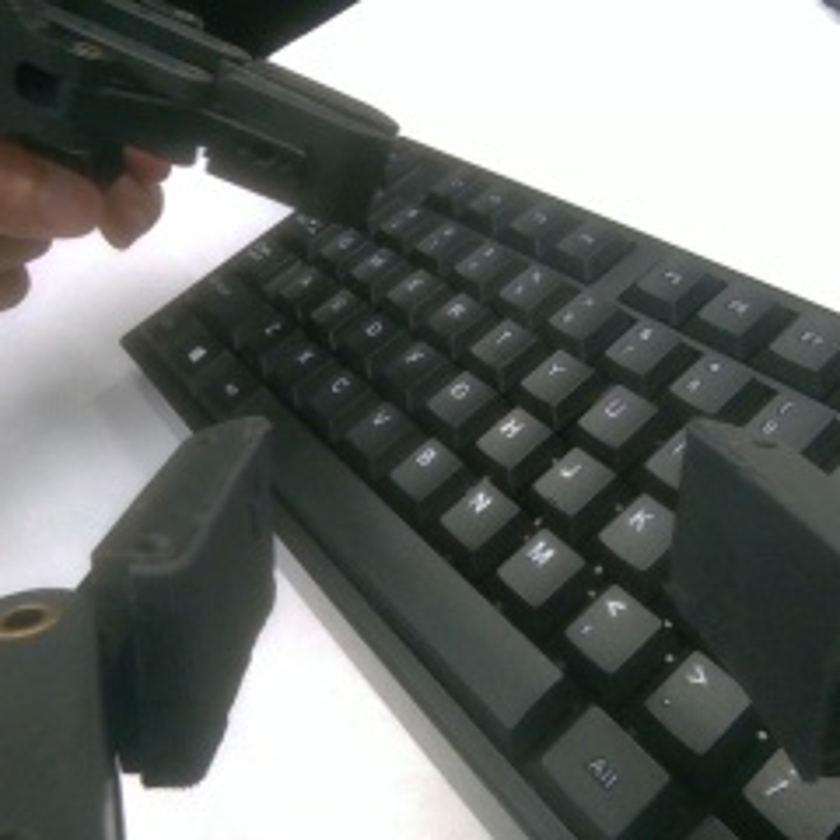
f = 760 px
Input: Looking at the gripper camera image, is the space bar narrower than 0.03 m? Answer in JSON.
Output: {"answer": true}
Input: In image coordinates, must the keyboard @ column 481, row 351 move up or down to reach the space bar? Answer in JSON.
Output: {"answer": "down"}
